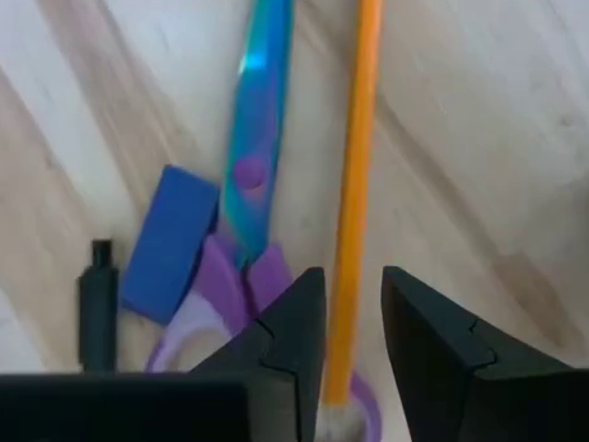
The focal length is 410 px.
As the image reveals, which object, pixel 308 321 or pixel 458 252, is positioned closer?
pixel 308 321

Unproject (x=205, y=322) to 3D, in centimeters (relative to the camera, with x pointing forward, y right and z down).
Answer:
(13.6, -2.9, 3.3)

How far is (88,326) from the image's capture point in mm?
138

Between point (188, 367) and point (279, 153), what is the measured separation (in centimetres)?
7.6

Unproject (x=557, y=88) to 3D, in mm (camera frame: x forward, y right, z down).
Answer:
(119, 80, -40)

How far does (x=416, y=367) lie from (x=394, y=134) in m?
0.07

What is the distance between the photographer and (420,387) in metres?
0.08

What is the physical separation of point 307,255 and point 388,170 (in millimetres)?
37

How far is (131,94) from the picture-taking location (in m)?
0.14

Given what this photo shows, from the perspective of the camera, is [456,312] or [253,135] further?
[253,135]

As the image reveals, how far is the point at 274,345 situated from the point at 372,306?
69mm

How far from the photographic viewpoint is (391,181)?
127mm

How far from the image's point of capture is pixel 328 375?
0.12m

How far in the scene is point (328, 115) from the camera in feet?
0.43

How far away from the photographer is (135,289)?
13.7cm

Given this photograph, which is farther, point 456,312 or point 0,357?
point 0,357

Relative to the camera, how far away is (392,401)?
5.02 inches
